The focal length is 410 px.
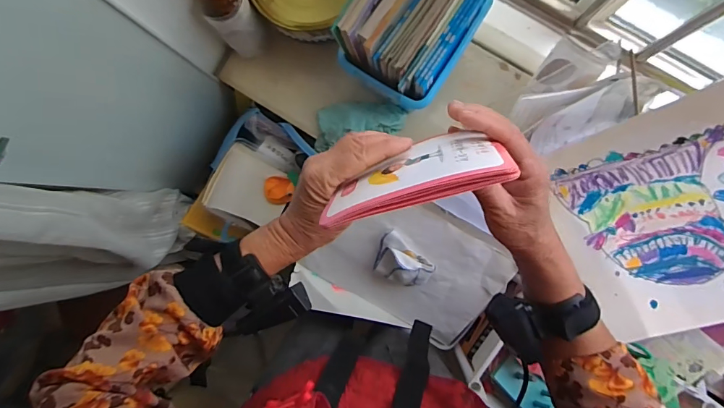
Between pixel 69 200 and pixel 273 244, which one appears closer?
pixel 273 244

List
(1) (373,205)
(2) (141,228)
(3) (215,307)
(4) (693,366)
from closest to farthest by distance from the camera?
1. (1) (373,205)
2. (3) (215,307)
3. (4) (693,366)
4. (2) (141,228)

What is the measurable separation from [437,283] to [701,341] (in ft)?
1.17

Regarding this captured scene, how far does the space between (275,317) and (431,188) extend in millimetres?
210

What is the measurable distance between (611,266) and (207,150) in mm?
859

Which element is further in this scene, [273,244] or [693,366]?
[693,366]

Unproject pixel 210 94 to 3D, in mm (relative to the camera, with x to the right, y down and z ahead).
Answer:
(-331, -238, 881)

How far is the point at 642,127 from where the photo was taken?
2.068 feet

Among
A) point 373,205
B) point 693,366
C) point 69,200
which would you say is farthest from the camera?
point 69,200

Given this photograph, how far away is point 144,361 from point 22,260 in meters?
0.48

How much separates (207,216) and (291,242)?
2.222 feet

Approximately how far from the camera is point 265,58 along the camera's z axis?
0.87 meters

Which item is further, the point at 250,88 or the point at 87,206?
the point at 250,88

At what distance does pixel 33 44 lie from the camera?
503 mm

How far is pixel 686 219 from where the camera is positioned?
0.59 m

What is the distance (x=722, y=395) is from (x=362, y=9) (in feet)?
3.20

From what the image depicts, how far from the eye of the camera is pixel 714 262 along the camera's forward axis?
0.56 metres

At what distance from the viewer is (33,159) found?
0.59 meters

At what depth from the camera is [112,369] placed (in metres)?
0.32

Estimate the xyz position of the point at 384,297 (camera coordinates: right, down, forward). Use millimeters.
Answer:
(39, 165, 721)

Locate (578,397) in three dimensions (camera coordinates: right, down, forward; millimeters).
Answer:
(200, 178, 381)

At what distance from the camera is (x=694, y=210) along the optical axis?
590 millimetres

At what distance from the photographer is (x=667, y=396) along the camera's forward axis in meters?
0.55
